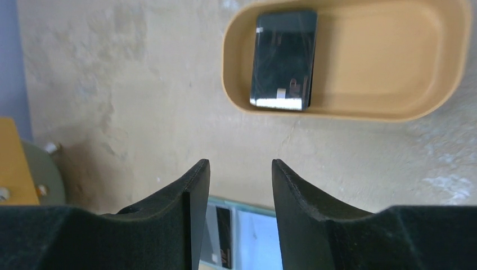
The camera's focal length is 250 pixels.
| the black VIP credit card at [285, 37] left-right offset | Right: 41 millimeters. |
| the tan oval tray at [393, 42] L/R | Right. |
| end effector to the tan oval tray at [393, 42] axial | 111 millimeters. |
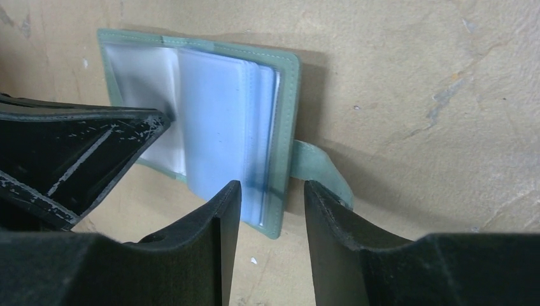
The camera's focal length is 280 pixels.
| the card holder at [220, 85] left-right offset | Left: 28 millimeters. |
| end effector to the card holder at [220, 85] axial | 40 millimeters. |
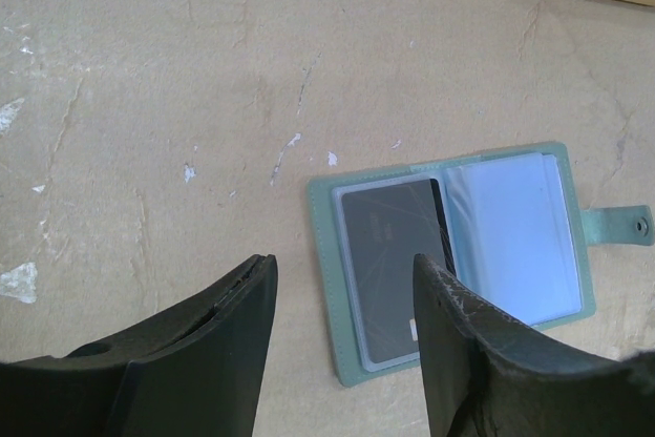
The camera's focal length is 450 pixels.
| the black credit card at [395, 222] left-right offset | Right: 22 millimeters. |
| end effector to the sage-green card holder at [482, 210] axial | 75 millimeters. |
